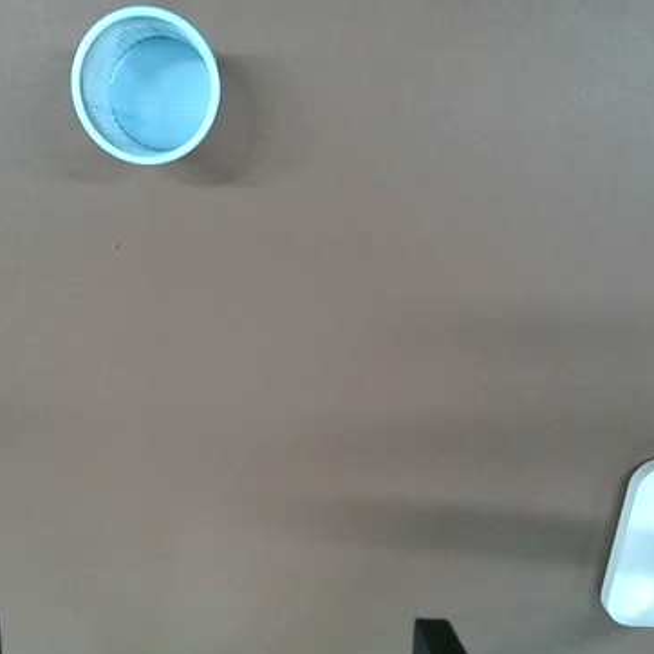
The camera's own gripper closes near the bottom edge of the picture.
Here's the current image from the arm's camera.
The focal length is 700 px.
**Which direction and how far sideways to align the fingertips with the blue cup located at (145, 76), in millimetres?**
70 left

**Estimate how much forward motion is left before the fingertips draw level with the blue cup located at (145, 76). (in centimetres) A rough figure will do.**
37

